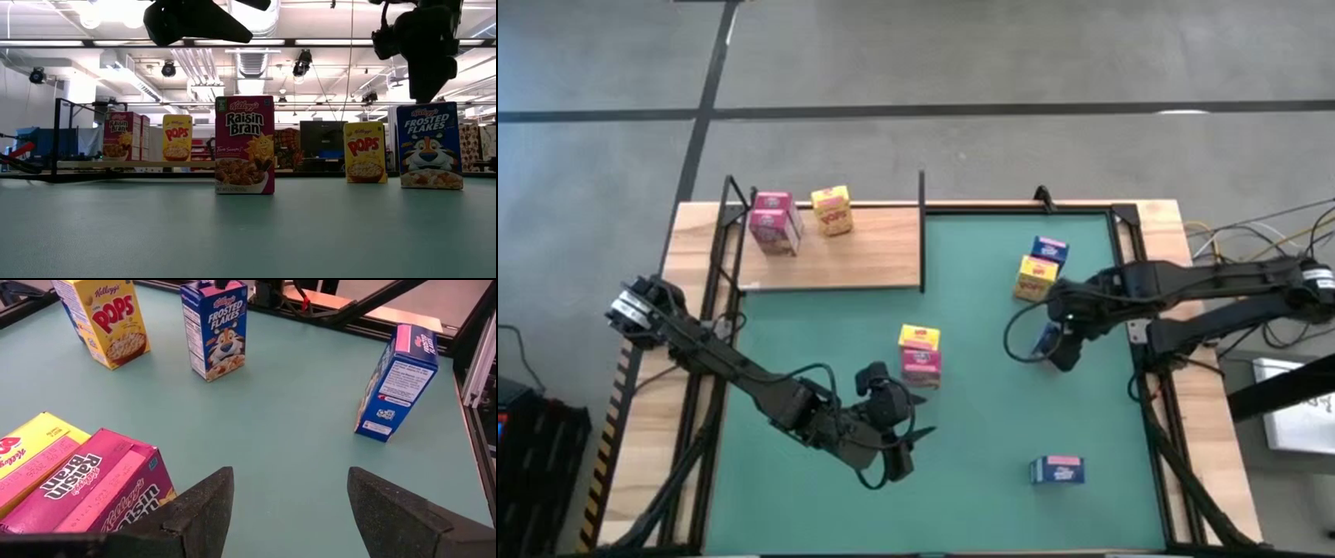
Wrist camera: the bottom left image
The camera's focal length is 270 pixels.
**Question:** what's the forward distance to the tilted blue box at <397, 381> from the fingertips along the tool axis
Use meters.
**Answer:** Looks like 0.180 m.

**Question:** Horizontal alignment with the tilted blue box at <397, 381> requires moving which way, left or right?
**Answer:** Easy: right.

